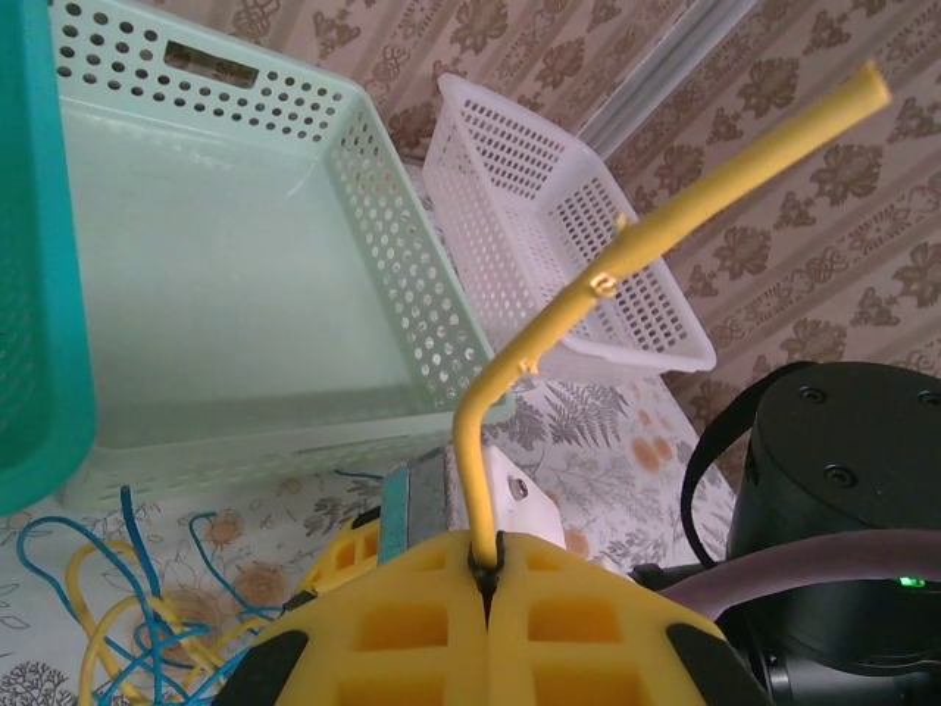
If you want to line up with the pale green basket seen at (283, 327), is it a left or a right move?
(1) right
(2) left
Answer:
2
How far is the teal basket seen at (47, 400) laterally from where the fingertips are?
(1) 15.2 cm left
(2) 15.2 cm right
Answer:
1
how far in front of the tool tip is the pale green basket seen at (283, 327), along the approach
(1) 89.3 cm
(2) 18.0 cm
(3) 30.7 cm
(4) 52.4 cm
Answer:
3
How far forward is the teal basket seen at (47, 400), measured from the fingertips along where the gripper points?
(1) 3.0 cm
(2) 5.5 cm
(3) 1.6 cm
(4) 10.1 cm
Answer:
4
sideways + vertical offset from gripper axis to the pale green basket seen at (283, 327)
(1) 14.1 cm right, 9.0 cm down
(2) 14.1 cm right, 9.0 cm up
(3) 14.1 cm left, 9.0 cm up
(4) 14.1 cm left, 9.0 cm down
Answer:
4
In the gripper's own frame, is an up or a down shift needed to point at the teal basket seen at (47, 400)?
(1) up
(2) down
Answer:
2
